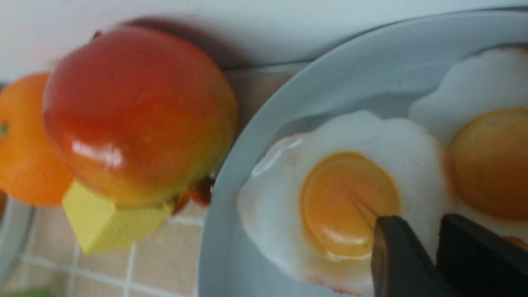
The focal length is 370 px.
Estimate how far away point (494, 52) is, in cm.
13.0
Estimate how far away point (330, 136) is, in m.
0.159
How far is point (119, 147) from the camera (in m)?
0.140
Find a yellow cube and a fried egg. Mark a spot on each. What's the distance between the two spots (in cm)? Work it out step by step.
Yellow cube: pixel (109, 226), depth ≈ 18.5 cm
Fried egg: pixel (351, 172), depth ≈ 14.6 cm
Difference across the image ≈ 11.5 cm
Depth difference = 18.5 − 14.6 = 3.9 cm
Distance = √(difference across the image² + depth difference²) = √(11.5² + 3.9²) = 12.1 cm
